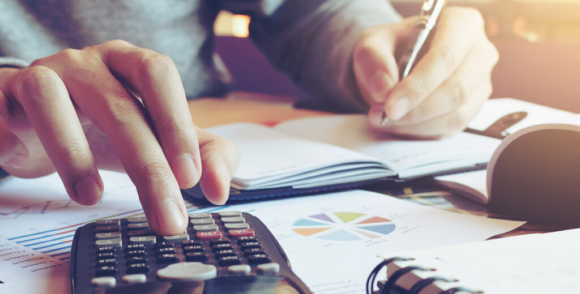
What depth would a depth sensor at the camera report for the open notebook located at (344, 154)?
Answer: Approximately 664 millimeters
